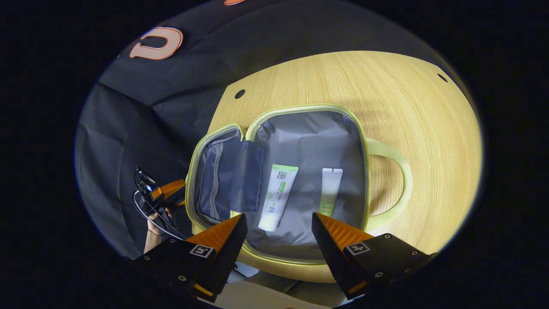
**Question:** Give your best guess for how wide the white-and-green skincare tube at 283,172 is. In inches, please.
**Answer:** Around 1.8in across.

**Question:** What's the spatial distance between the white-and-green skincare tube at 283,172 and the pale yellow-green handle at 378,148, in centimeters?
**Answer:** roughly 19.6cm

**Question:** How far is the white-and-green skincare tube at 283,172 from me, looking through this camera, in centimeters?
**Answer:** Close to 28.7cm.

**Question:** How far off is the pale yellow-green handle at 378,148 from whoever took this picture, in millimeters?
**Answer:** I'd estimate 192mm.

